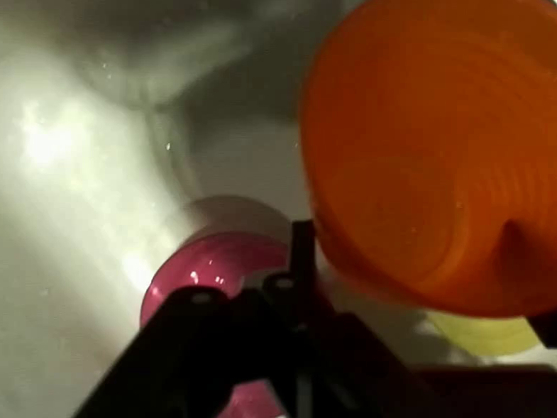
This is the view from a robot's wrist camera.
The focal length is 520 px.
Input: Could you estimate how far the surface at (135, 180) is from the camera? (Unit: millimeters) No need to be exact.
Output: 352mm
Input: From this vantage point, how far off is the surface at (58, 120)? (Unit: millimeters) No need to be exact.
Output: 348mm
Input: Guess how far the surface at (457, 374) is from the lens. (Unit: millimeters) No need to be exact.
Output: 94mm
Input: Give the depth of the surface at (274, 115) relative to the camera. (Unit: millimeters) No need to be exact.
Output: 335mm
